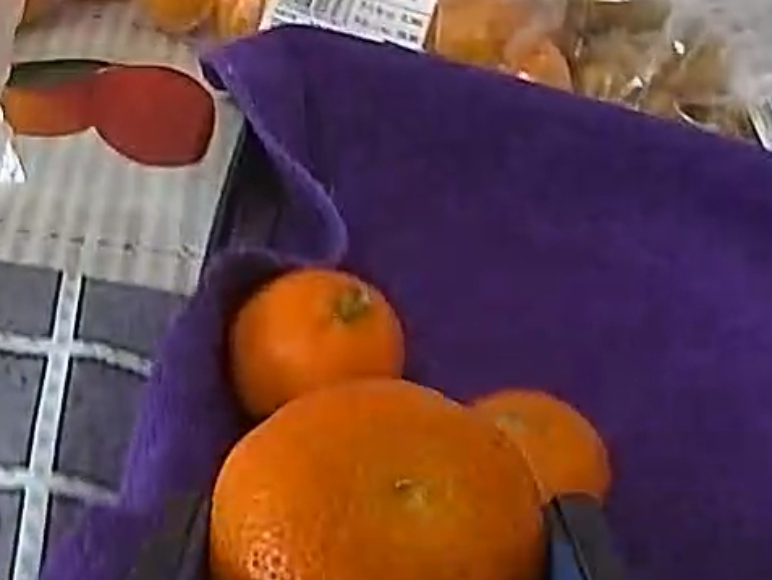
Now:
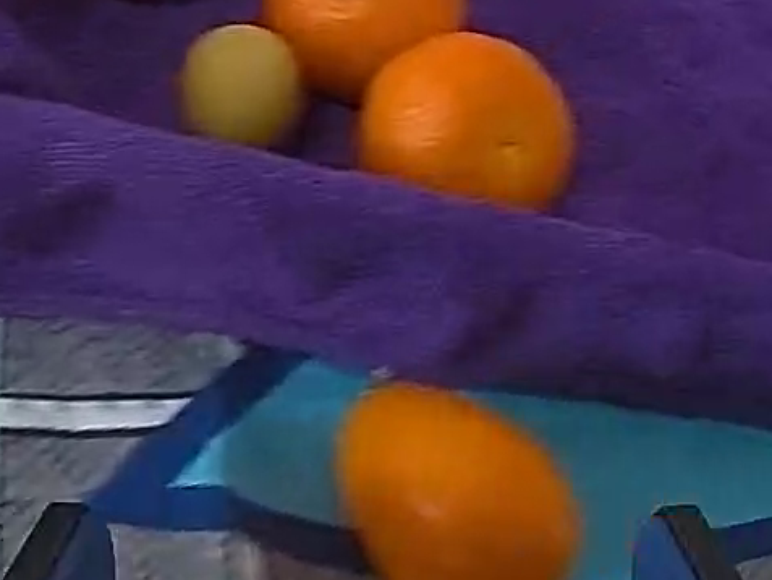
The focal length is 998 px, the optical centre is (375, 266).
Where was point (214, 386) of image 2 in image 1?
out of view
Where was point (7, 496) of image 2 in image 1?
out of view
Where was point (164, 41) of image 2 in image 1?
hidden
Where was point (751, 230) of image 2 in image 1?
out of view
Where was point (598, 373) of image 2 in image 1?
out of view
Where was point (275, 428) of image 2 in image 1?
out of view
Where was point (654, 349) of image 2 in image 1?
out of view
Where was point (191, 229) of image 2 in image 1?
out of view
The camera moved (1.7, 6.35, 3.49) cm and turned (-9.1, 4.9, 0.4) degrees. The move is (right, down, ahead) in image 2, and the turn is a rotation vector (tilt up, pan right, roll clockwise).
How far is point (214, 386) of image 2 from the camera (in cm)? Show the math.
Match in image 1: out of view, so can't triangulate
Depth by eye ~ 16.1 cm
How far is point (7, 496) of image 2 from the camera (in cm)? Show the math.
Match in image 1: out of view, so can't triangulate
Depth by eye ~ 14.0 cm
